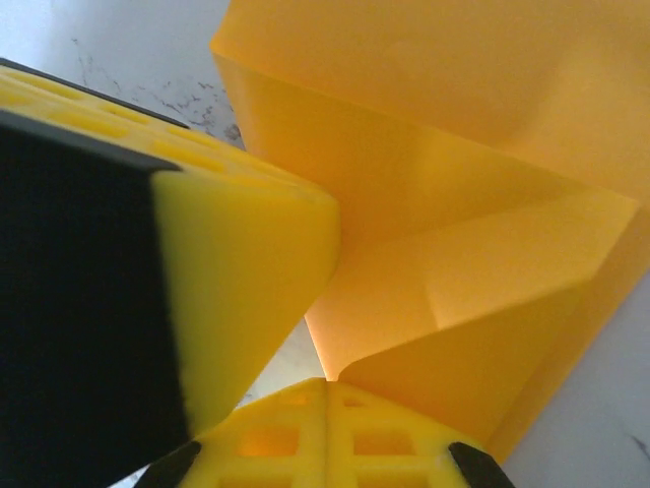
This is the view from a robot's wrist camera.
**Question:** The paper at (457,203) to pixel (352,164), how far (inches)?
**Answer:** 0.9 inches

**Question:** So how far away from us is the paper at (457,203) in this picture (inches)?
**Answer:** 2.9 inches

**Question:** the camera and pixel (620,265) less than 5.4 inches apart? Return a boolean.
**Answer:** True

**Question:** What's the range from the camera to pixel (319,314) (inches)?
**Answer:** 3.7 inches

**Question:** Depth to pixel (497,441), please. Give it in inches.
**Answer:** 3.0 inches

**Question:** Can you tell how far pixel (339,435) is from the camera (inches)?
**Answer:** 2.6 inches

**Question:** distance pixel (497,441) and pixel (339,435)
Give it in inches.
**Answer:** 1.3 inches

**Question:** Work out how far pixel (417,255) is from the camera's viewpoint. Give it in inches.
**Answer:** 3.1 inches

